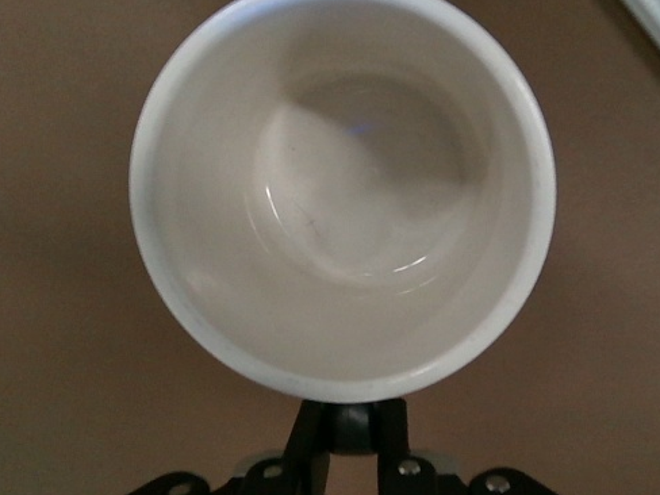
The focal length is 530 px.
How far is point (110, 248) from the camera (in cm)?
27.2
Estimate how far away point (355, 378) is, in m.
0.13
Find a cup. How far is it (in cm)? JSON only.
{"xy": [341, 161], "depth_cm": 19.4}
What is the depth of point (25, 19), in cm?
27.8
